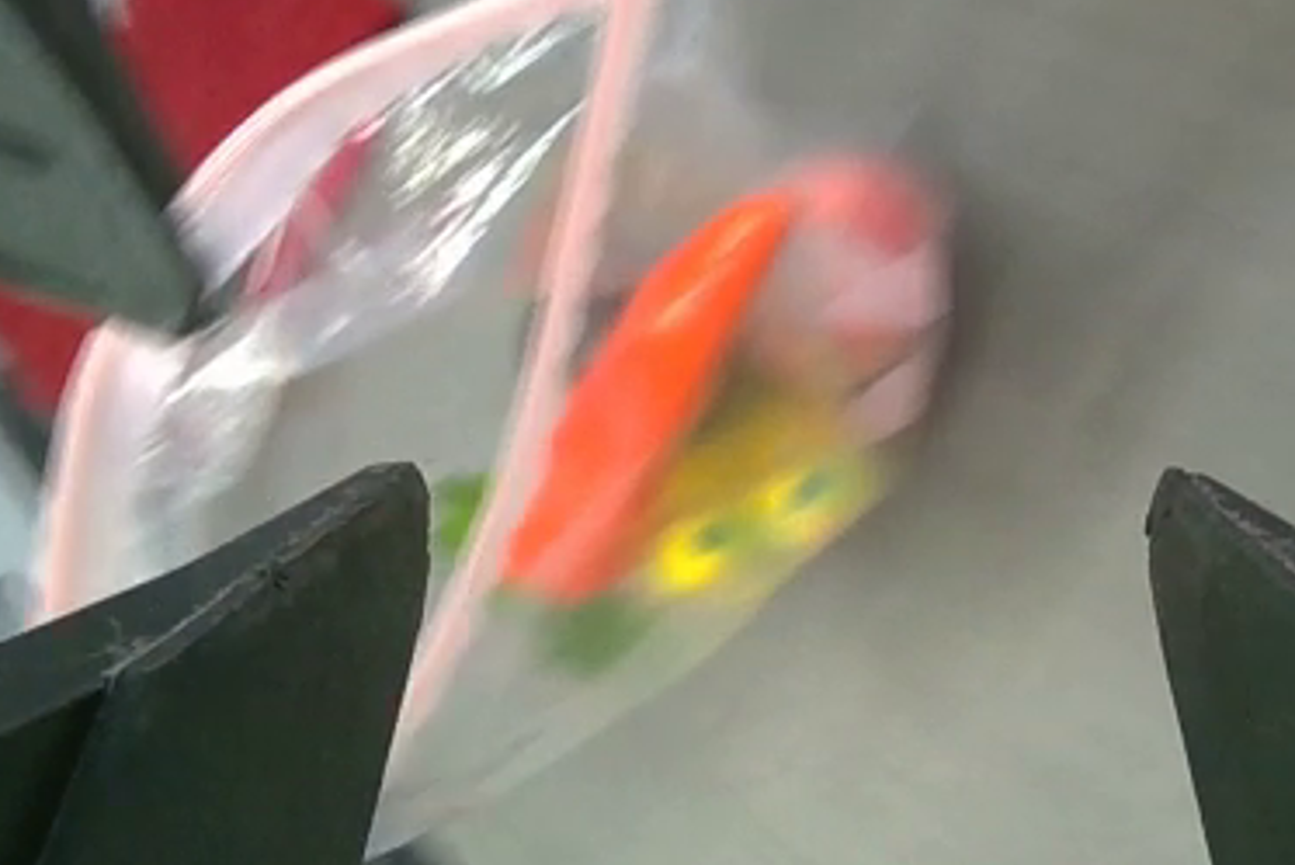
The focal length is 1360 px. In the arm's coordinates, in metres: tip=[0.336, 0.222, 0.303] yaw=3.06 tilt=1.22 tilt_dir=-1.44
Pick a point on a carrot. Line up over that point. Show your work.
Carrot: at (644, 394)
Where the gripper would land: (1289, 648)
Error right in the picture ≈ -0.083 m
Error up in the picture ≈ 0.040 m
Picture right, in the arm's axes = (cos(yaw), sin(yaw)) = (cos(3.06), sin(3.06)) = (-0.997, 0.082)
Picture up, in the arm's axes = (-sin(yaw), cos(yaw)) = (-0.082, -0.997)
Move = error right × picture right + error up × picture up = -0.083 × (-0.997, 0.082) + 0.040 × (-0.082, -0.997) = (0.079, -0.047) m
Goal = tip + move = (0.336, 0.222) + (0.079, -0.047) = (0.415, 0.175) m
Distance to move = √(0.079² + (-0.047)²) = 0.092 m
Lined up before moving (within 0.02 m)? 0.092 ≥ 0.02, so no
